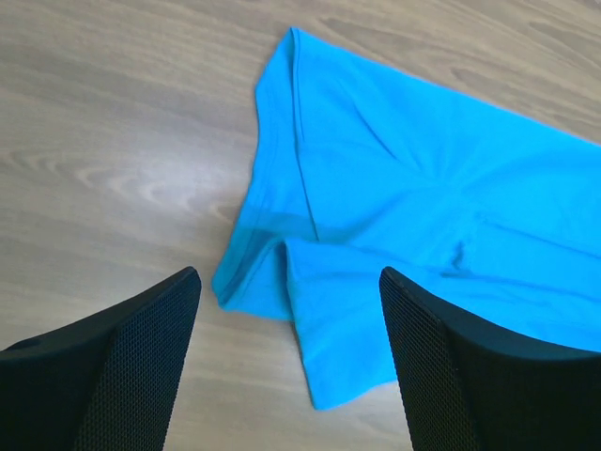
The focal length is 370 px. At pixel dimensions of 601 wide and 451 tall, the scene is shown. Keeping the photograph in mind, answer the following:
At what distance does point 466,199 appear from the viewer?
32.4cm

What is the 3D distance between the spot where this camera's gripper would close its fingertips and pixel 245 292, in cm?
12.3

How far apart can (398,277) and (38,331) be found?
269 mm

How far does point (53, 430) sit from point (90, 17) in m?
0.288

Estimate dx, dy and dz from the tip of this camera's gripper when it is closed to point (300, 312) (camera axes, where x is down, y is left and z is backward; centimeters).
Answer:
(4.2, -0.5, -12.5)

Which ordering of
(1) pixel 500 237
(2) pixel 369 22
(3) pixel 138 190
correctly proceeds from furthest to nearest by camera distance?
1. (1) pixel 500 237
2. (2) pixel 369 22
3. (3) pixel 138 190

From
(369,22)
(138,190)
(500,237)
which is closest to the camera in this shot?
(138,190)

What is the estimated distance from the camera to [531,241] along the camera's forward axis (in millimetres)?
343

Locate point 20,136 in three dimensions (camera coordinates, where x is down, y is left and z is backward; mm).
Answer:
(-65, 197, -253)

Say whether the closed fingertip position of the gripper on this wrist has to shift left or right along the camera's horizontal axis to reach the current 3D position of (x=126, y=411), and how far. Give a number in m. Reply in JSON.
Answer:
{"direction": "left", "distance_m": 0.037}

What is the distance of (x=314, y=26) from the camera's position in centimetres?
29.2

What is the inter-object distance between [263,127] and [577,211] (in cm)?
30.9

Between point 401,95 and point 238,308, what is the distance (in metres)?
0.218

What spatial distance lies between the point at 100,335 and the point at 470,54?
14.07 inches

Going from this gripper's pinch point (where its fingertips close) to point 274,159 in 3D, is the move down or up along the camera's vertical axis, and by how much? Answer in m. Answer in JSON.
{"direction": "up", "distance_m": 0.074}

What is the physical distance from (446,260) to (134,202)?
0.261 metres

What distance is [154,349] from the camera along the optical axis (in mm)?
105

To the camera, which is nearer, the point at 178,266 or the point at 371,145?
the point at 178,266

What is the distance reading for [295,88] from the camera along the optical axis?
0.284m

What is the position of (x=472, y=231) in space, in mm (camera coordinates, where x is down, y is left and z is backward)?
(1, -151, -326)

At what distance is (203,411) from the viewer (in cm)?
29.2

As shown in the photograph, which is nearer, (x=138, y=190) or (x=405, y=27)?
(x=138, y=190)

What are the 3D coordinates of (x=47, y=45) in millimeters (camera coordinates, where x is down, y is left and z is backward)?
(-128, 178, -253)

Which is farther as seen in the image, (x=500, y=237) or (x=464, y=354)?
(x=500, y=237)

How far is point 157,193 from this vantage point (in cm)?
27.5

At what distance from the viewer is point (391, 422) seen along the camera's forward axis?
0.328 metres

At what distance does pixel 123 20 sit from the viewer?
0.859ft
